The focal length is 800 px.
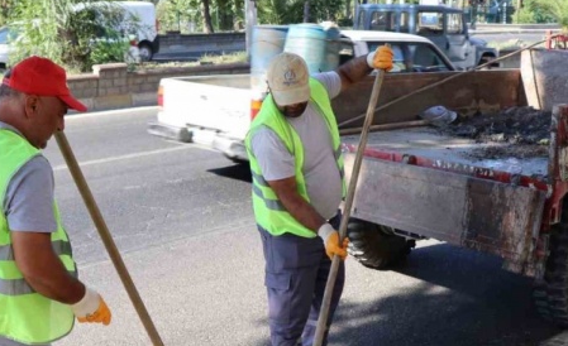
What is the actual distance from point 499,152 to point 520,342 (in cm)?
133

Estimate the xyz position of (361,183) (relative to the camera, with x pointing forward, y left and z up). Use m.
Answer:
(4.91, -0.47, -0.07)

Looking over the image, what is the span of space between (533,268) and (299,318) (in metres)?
1.33

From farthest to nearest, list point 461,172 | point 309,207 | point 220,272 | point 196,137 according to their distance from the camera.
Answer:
point 196,137 > point 220,272 > point 461,172 > point 309,207

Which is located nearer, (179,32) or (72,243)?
(72,243)

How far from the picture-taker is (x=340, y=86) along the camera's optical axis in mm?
4430

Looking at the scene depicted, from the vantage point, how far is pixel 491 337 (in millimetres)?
4770

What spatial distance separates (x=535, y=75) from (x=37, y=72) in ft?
19.7

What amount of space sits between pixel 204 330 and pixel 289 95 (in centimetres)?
192

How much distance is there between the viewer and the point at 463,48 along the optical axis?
16529 millimetres

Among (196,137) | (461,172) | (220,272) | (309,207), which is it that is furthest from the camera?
(196,137)

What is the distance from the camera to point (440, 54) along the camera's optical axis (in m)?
10.5

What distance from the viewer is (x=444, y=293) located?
553cm

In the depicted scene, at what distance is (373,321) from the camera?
5.02 meters

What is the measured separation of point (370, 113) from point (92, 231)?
366 cm

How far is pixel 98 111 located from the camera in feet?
47.6

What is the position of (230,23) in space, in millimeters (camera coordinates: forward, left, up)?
(37623, 2482, 7022)

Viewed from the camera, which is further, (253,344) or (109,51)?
(109,51)

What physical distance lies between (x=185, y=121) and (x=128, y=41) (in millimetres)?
8365

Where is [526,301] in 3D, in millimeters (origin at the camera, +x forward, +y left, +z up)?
(5378, -1648, -872)

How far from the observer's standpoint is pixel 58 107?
2.44 metres

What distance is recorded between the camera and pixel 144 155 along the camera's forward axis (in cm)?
1003

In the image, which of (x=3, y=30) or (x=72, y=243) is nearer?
(x=72, y=243)
